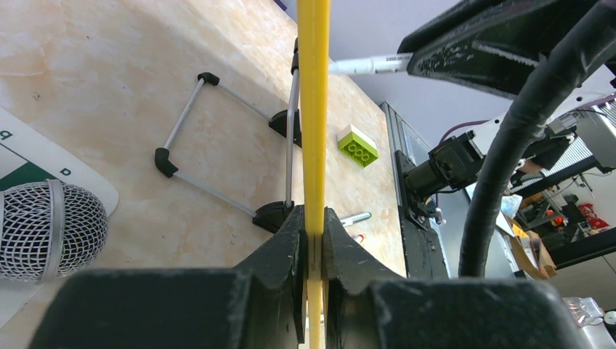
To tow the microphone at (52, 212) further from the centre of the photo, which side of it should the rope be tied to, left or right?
Left
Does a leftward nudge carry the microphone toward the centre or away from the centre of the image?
Away from the centre
